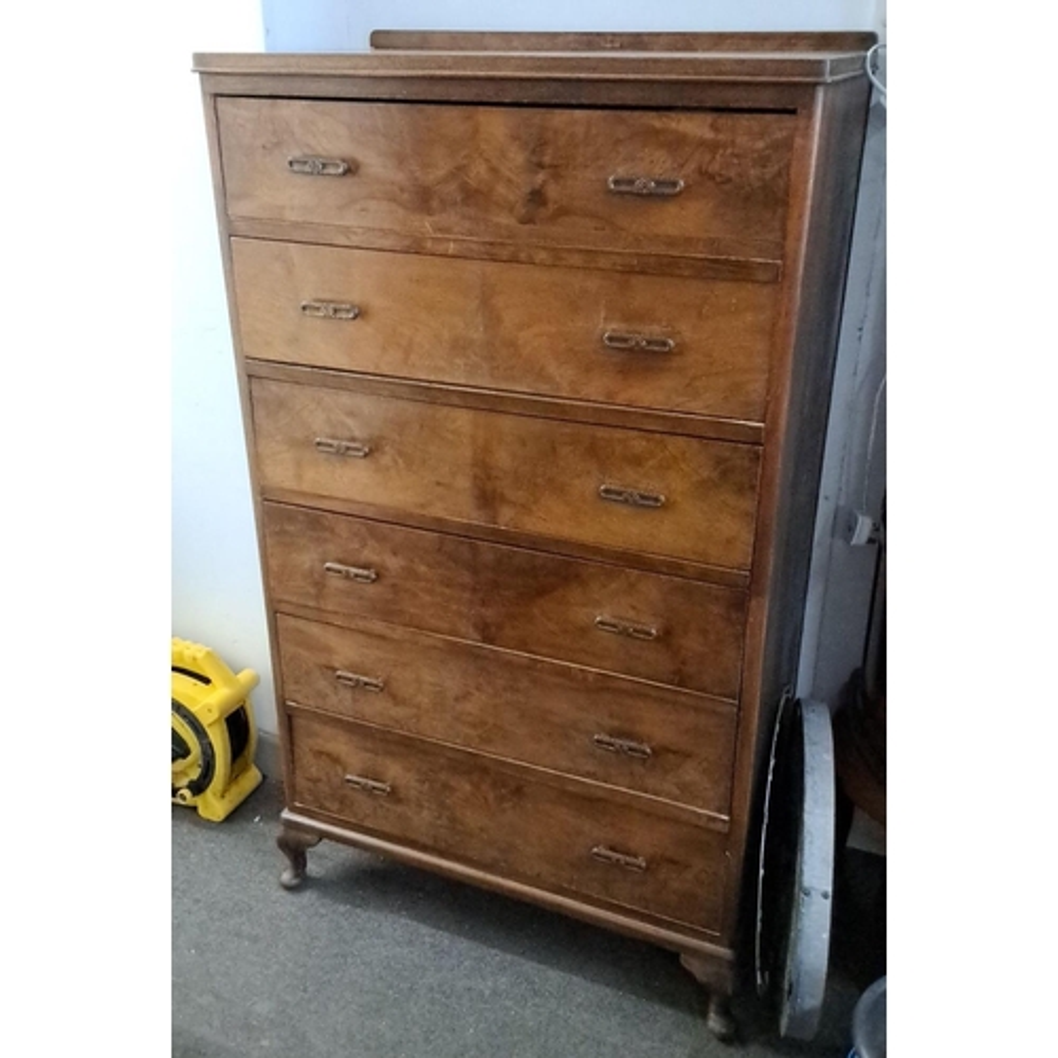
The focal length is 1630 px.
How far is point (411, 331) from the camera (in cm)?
214.5
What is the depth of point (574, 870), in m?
2.403
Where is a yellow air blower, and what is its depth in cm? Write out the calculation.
Pixel: (212, 733)
Edge pixels: (202, 646), (219, 822)
Span in the image = √((219 - 202)² + (822 - 646)²) = 177 px
True span ≈ 30.6 cm
Depth = focal length × true span / span in the image = 1630 × 30.6 / 177 = 281.8 cm
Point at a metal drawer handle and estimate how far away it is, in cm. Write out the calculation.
Pixel: (644, 187)
Edge pixels: (606, 183), (682, 189)
Span in the image = √((682 - 606)² + (189 - 183)²) = 76 px
True span ≈ 9.1 cm
Depth = focal length × true span / span in the image = 1630 × 9.1 / 76 = 195.2 cm
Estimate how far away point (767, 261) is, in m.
1.923
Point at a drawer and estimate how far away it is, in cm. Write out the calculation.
Pixel: (513, 174)
Edge pixels: (221, 153), (788, 187)
Span in the image = √((788 - 221)² + (187 - 153)²) = 568 px
True span ≈ 70.0 cm
Depth = focal length × true span / span in the image = 1630 × 70.0 / 568 = 200.9 cm
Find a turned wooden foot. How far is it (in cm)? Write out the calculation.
Pixel: (716, 995)
Edge pixels: (697, 955), (731, 1040)
Span in the image = √((731 - 697)² + (1040 - 955)²) = 92 px
True span ≈ 13.3 cm
Depth = focal length × true span / span in the image = 1630 × 13.3 / 92 = 235.6 cm
